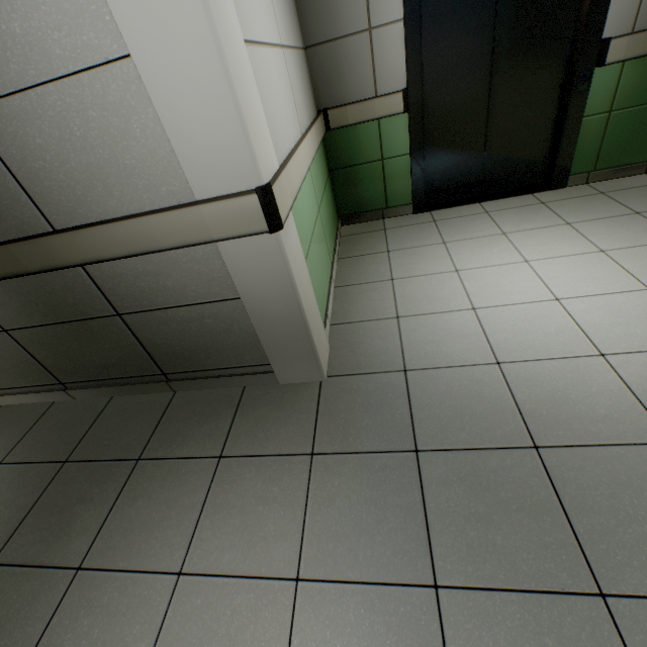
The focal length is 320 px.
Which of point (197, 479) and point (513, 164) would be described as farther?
point (513, 164)

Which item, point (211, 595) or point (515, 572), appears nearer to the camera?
point (515, 572)

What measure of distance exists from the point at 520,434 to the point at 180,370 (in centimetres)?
190

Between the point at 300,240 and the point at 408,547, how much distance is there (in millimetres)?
1538

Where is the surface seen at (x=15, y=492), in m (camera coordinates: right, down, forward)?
(-1.72, 0.95, 1.81)

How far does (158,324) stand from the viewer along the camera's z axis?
181 cm

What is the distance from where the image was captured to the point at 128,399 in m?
2.21

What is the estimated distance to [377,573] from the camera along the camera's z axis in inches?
46.5

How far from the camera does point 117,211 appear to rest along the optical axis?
55.4 inches

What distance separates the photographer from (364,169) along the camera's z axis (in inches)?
132

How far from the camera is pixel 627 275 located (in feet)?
6.89

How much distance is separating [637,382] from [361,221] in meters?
2.79

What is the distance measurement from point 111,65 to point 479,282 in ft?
7.65

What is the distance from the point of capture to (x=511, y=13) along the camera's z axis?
103 inches

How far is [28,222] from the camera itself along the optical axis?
148cm

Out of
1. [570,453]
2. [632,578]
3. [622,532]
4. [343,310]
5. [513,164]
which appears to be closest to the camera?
[632,578]

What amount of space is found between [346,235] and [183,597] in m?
3.15

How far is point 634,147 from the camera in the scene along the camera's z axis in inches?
119

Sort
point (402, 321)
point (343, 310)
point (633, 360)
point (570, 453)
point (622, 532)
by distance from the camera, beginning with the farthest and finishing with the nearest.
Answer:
point (343, 310)
point (402, 321)
point (633, 360)
point (570, 453)
point (622, 532)

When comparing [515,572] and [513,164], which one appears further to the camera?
[513,164]

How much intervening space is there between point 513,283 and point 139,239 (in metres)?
2.32

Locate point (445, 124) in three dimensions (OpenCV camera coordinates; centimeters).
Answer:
(118, -192, 313)

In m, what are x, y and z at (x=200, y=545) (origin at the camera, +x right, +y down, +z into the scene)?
(-0.53, 0.95, 1.39)
